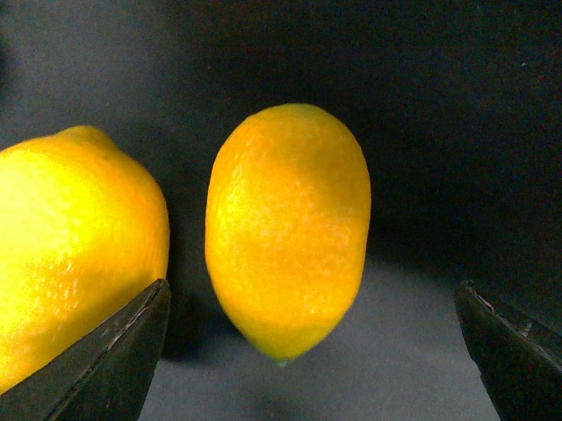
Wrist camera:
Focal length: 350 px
alignment move for the lemon? Use a full sentence. To point right at the lemon, I need to shift 0.6 cm to the left and 2.0 cm up.
how much to move the arm left or right and up or down so it lines up with the dark shelf tier
Use a full sentence. Before approaching the dark shelf tier, the arm must first move 5.8 cm to the right and 3.7 cm up.
How much distance separates the camera from the lemon? Use a full sentence. The distance from the camera to the lemon comes out to 9.4 cm.
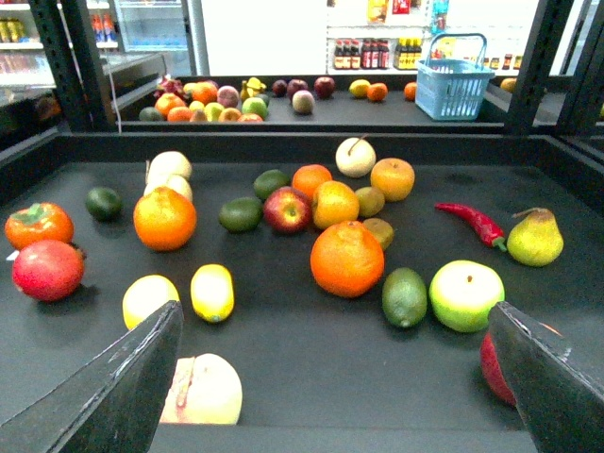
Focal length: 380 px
How much distance separates the camera from the lemon? Use a full sentence. The distance from the camera to the lemon comes out to 48.4 cm.
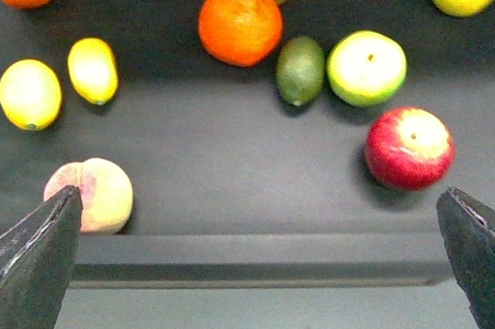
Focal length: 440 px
How much distance separates the camera from the pale peach? Use a full sentence. The distance from the camera to the pale peach comes out to 41.1 cm.
